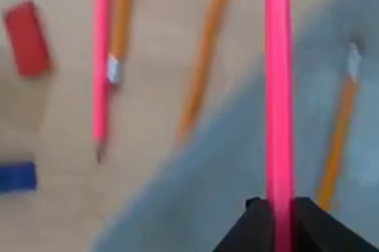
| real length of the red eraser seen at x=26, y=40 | 51 millimetres |
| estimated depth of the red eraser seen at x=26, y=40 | 272 millimetres |
